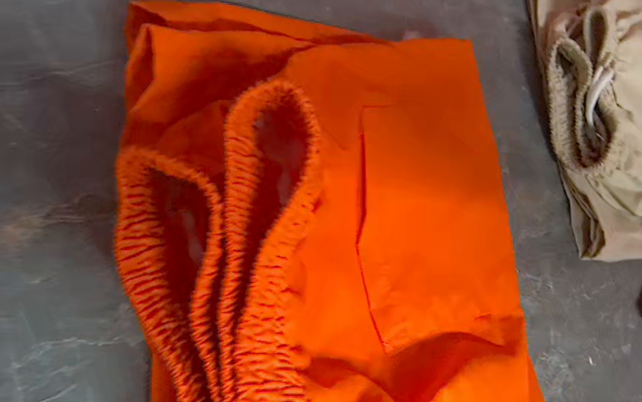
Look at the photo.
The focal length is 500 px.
Compared with the spot at (145,296), the spot at (445,155) is farther from the lens by 5.2 inches.
Of the spot at (592,386) and the spot at (235,326), the one sitting further away is the spot at (592,386).
The vector from the spot at (592,386) to the spot at (445,155) has a length of 10.5 inches.
